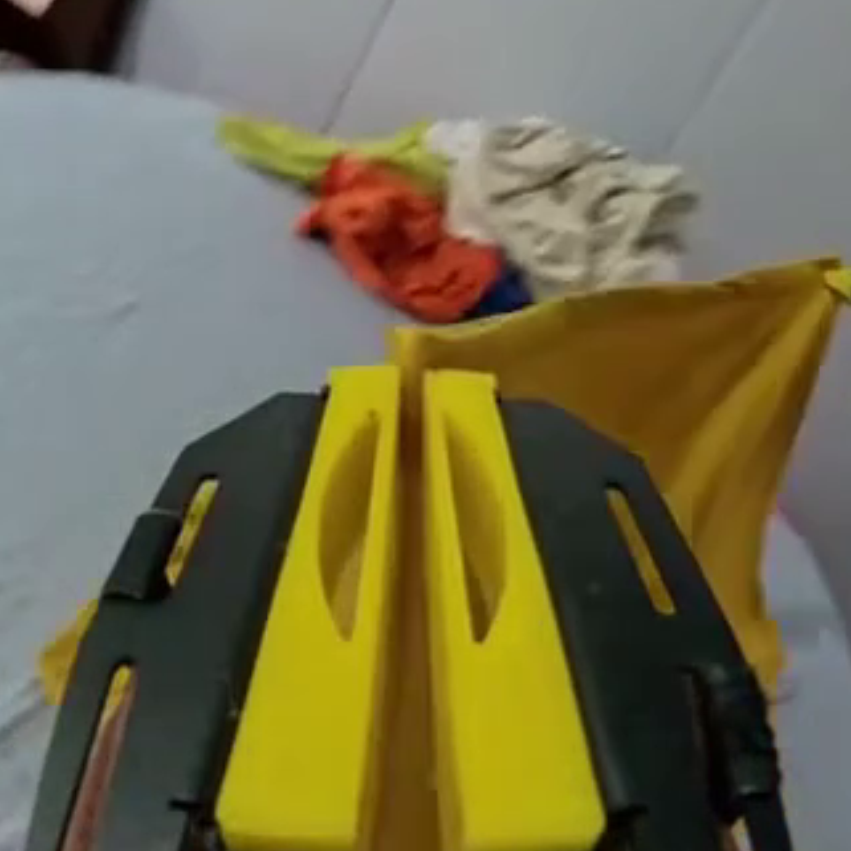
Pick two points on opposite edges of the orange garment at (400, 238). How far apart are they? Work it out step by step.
True size ≈ 16.1 cm
Opposite edges: (361, 284), (436, 199)
Apparent size = √((436 - 361)² + (284 - 199)²) = 113 px
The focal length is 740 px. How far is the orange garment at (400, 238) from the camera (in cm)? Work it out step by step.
Distance = focal length × true size / apparent size = 740 × 16.1 / 113 = 105.4 cm
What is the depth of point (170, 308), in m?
0.779
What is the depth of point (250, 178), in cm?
112.9
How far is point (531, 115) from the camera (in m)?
1.407
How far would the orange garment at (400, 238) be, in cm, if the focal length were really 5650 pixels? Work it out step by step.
Distance = focal length × true size / apparent size = 5650 × 16.1 / 113 = 805.0 cm
